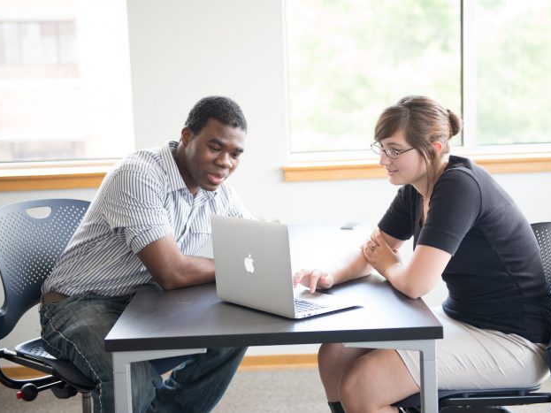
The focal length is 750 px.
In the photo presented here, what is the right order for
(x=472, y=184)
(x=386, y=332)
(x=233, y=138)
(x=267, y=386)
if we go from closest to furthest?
(x=386, y=332) → (x=472, y=184) → (x=233, y=138) → (x=267, y=386)

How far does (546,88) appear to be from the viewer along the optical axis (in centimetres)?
372

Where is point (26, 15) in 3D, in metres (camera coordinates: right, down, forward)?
(-1.18, -0.91, 3.59)

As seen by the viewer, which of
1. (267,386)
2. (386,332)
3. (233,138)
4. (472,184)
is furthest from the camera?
(267,386)

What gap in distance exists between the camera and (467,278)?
2084 millimetres

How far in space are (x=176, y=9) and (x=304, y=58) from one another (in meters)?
0.67

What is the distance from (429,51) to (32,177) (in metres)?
1.99

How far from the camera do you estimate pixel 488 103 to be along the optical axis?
146 inches

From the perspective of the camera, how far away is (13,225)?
2498 millimetres

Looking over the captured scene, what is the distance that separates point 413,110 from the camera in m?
2.12

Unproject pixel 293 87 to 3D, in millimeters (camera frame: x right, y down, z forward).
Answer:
(87, -588, 3702)

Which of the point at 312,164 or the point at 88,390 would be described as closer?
the point at 88,390

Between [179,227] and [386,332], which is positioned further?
[179,227]

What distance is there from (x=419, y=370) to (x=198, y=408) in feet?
3.26

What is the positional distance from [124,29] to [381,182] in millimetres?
1432

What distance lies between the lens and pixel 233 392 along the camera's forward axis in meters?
3.34

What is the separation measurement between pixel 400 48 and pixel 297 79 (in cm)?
53

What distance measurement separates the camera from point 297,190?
11.7 ft

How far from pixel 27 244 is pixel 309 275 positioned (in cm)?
104

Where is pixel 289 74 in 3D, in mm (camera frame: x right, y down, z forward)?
(70, -646, 3691)

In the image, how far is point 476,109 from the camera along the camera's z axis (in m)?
3.68

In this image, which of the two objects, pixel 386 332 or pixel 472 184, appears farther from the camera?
pixel 472 184

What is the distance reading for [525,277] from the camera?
6.75ft
